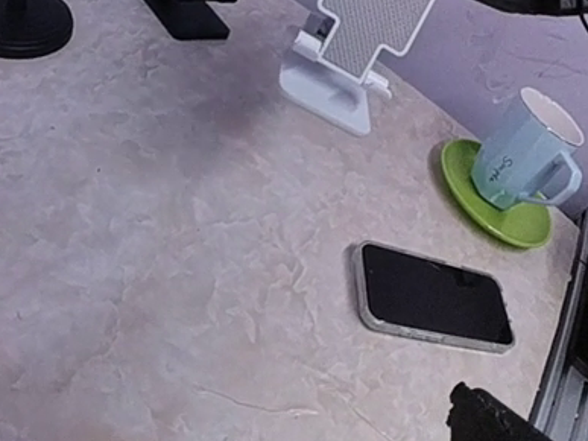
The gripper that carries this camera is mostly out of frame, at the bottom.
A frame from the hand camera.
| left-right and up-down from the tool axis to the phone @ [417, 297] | 149mm right, 167mm down. |
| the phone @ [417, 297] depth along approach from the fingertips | 230mm. |
